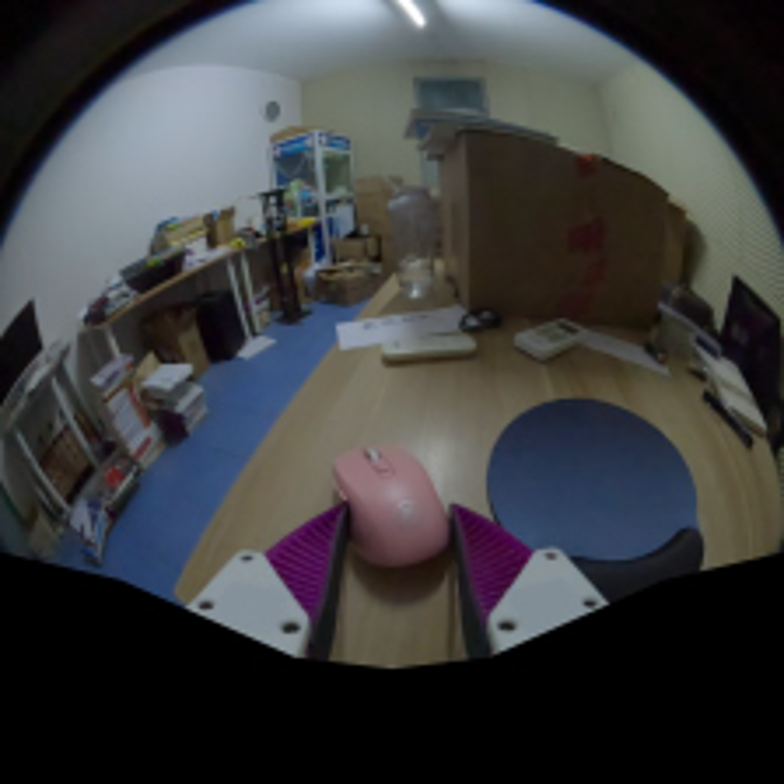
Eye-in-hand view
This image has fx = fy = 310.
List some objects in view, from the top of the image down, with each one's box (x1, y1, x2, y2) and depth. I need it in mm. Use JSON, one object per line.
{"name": "large cardboard box", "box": [441, 130, 668, 329], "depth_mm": 386}
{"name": "clear plastic bottle", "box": [388, 186, 438, 298], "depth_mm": 484}
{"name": "large cardboard box", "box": [332, 234, 382, 262], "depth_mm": 2932}
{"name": "large cardboard box", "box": [315, 262, 382, 304], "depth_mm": 2548}
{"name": "black computer tower", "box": [196, 290, 245, 360], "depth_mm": 1845}
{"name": "white paper sheet", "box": [336, 304, 466, 350], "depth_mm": 456}
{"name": "large cardboard box", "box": [140, 304, 210, 378], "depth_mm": 1592}
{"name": "white calculator", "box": [514, 318, 581, 360], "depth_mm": 377}
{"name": "white paper sheet", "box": [581, 329, 668, 374], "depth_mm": 382}
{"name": "white keyboard", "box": [382, 332, 476, 364], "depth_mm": 386}
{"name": "book stack", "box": [144, 364, 206, 441], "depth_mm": 1276}
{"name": "blue round mouse pad", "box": [486, 399, 696, 560], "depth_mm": 212}

